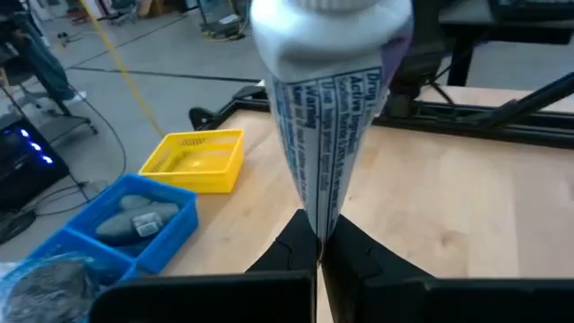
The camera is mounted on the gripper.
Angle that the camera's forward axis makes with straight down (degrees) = 51
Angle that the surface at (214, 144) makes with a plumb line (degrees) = 20
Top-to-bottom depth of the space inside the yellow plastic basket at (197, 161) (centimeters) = 5.3
